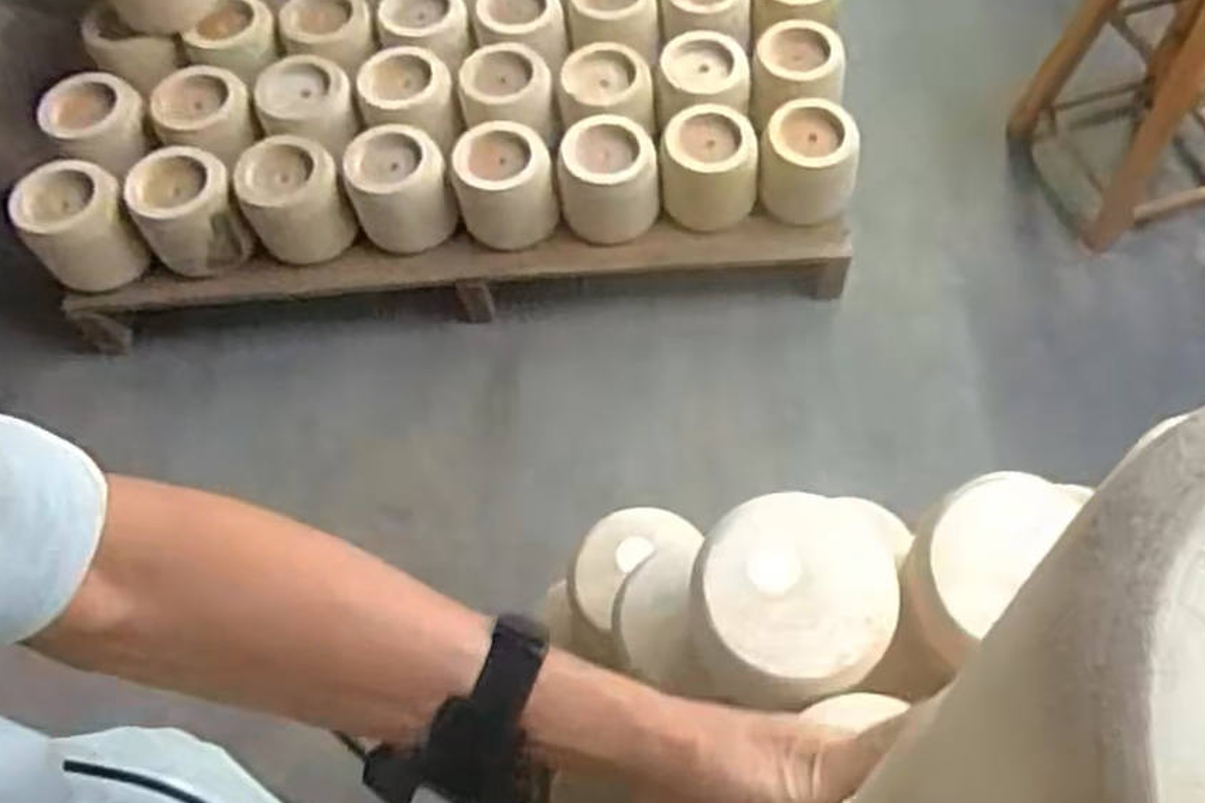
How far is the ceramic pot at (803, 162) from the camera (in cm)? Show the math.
Edge pixels: (808, 98), (808, 227)
Real span ≈ 18.3 cm
Span in pixels = 227 − 98 = 129 px
Focal length ≈ 1020 px
Distance from the camera = focal length × real span / span in pixels = 1020 × 18.3 / 129 = 144.7 cm
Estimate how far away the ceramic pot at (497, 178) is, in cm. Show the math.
Edge pixels: (503, 121), (503, 251)
Real span ≈ 18.0 cm
Span in pixels = 251 − 121 = 130 px
Distance from the camera = focal length × real span / span in pixels = 1020 × 18.0 / 130 = 141.2 cm
